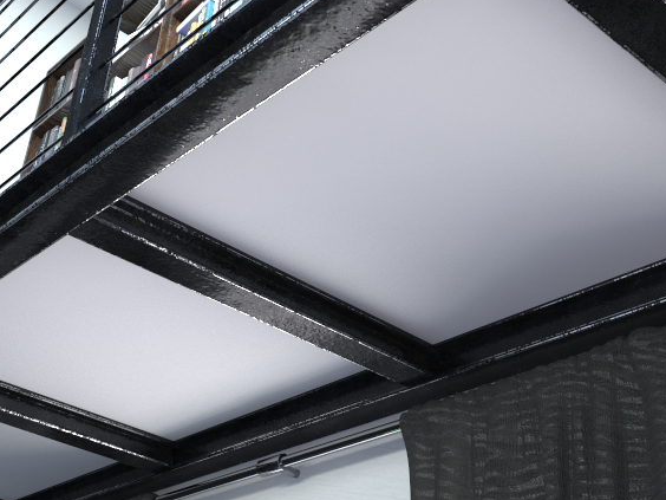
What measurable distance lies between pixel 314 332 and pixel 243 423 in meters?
0.68

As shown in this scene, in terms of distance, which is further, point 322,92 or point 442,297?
point 442,297

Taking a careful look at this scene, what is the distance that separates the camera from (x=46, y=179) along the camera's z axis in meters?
1.66

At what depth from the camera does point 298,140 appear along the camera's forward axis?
1.54 metres

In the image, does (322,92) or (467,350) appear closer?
(322,92)

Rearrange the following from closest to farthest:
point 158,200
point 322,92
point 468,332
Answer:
1. point 322,92
2. point 158,200
3. point 468,332

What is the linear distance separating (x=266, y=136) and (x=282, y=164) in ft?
0.24

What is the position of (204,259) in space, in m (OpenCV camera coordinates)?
(-0.22, 0.02, 1.80)

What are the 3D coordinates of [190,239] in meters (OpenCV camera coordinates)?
(-0.24, -0.02, 1.78)

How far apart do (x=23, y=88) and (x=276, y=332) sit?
2.24 meters

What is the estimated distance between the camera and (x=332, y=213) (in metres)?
1.71

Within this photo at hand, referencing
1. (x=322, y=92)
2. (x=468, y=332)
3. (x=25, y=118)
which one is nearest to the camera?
(x=322, y=92)

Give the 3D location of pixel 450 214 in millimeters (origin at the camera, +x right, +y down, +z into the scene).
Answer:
(188, -57, 1690)

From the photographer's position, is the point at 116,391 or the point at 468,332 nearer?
the point at 468,332

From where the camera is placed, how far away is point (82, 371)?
91.8 inches

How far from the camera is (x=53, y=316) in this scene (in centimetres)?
210

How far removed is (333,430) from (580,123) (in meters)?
1.10

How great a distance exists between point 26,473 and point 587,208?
198 centimetres

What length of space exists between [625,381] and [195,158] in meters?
0.78

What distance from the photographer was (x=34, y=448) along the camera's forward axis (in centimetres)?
280

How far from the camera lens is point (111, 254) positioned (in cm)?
187

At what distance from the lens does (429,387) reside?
82.6 inches

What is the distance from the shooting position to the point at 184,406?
2474mm
